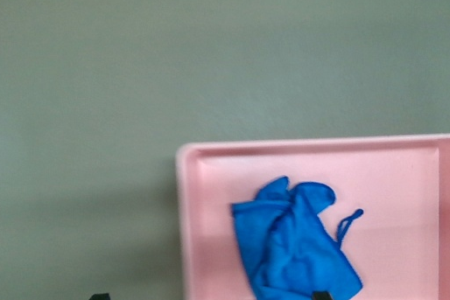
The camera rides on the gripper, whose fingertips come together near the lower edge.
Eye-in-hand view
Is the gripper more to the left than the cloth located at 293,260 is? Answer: Yep
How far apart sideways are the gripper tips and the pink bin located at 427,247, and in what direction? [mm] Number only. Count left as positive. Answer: -256
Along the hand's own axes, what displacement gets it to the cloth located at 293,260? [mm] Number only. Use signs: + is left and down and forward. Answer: -82, 65, 221
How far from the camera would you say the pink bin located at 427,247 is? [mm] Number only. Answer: 422
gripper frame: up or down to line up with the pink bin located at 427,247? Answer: down
